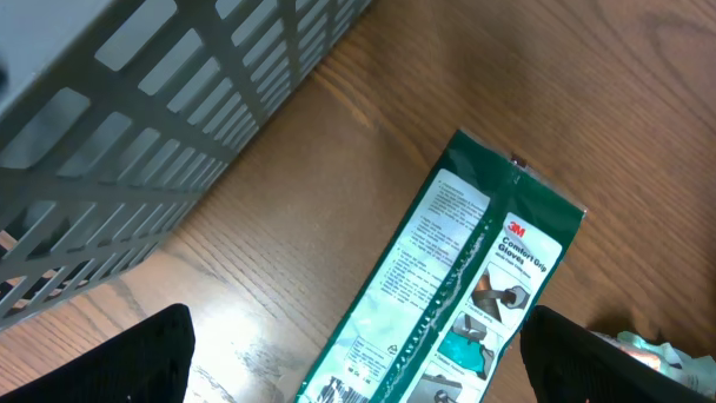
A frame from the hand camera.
**Where do I need to move, side to side and up and down, to be pointing at the grey basket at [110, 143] (cm)? Format: JSON Use signs: + is right and up.**
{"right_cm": -8, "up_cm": 3}

**How far forward along the tool axis does the grey basket sit relative to the gripper's fingertips (cm)? Format: JSON**
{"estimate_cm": 5}

